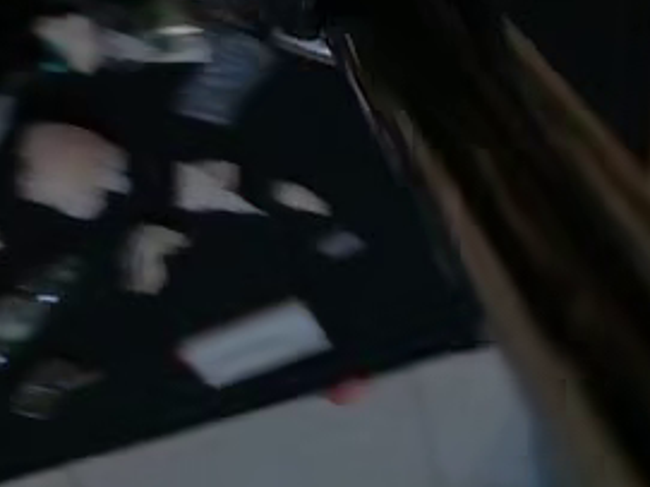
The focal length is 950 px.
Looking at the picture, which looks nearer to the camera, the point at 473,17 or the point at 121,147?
the point at 473,17

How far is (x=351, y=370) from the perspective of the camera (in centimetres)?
127.7

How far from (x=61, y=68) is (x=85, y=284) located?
30.7cm

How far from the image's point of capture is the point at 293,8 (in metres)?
0.098

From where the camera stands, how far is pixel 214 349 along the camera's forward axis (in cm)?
117.4

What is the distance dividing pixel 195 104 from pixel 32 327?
1.125 ft

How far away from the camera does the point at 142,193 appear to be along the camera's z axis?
37.93 inches

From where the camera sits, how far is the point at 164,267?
104.7 cm

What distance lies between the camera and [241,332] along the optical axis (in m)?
1.161

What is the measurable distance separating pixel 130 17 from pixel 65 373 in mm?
516

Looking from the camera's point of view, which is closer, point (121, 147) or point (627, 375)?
point (627, 375)

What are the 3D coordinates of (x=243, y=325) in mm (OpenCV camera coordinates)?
(-100, 94, 1152)

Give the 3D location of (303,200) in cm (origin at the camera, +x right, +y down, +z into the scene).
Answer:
(-2.5, -4.7, 101.8)

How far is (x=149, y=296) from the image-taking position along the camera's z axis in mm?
1082

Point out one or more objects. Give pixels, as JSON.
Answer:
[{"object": "pole", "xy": [540, 257]}]

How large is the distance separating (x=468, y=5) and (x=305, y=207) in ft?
3.101

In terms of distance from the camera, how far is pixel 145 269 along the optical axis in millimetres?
1033
